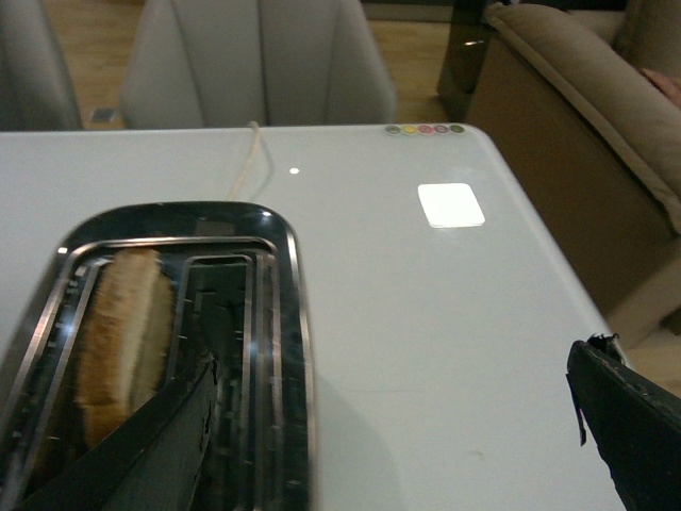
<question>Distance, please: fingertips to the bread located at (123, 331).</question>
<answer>The gap from the gripper tips to the bread located at (123, 331) is around 13.6cm.</answer>
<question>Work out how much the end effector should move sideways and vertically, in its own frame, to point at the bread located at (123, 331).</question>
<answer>To line the gripper up with the bread located at (123, 331) in its own frame, it should move 10.5cm left and 5.1cm down.</answer>
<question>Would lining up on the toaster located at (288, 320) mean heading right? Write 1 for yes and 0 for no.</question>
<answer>0</answer>
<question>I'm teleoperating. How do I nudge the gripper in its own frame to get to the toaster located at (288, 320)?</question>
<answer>In the end effector's own frame, reaching the toaster located at (288, 320) takes a move of 3.7cm left, 7.6cm down and 11.0cm forward.</answer>
